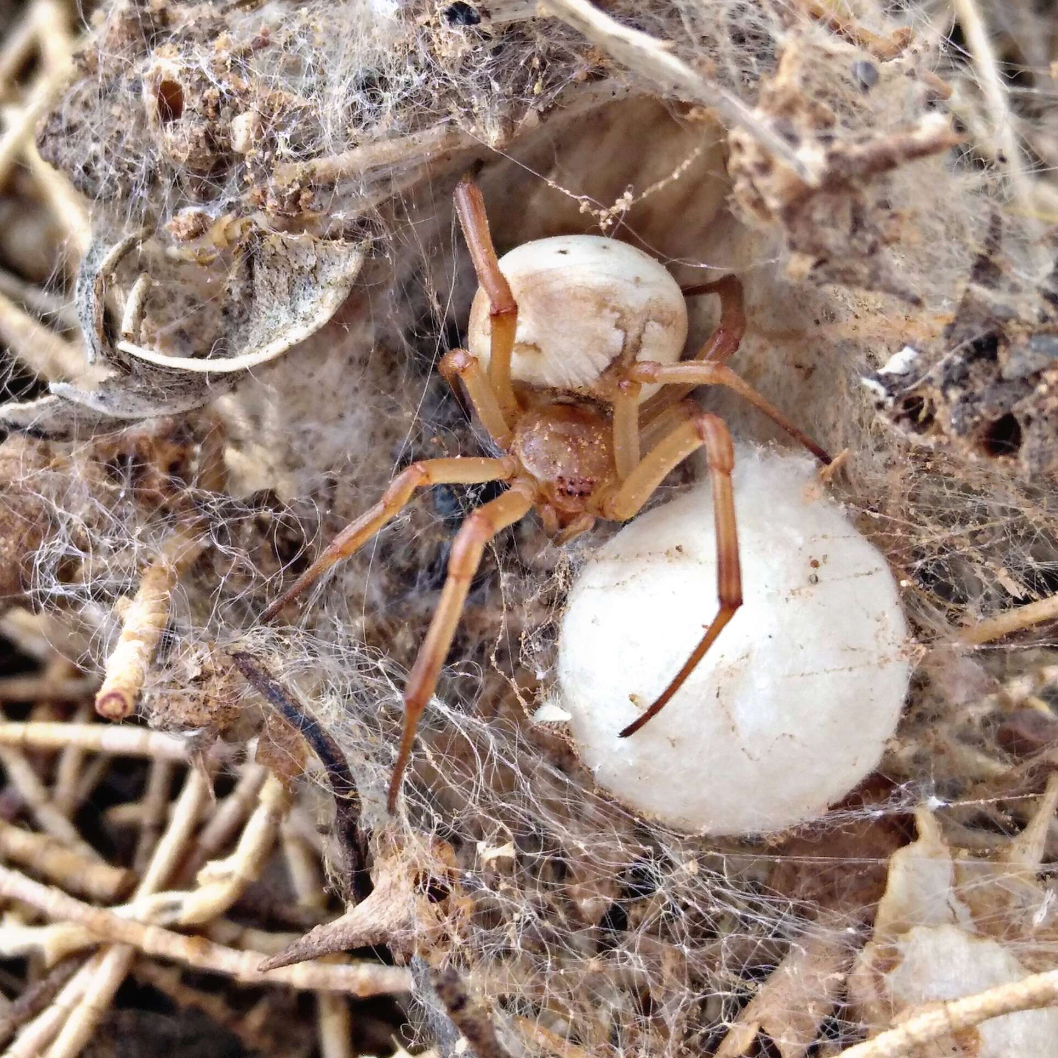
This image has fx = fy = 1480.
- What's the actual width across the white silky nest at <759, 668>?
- around 12 millimeters
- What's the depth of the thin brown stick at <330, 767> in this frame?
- around 49 millimeters
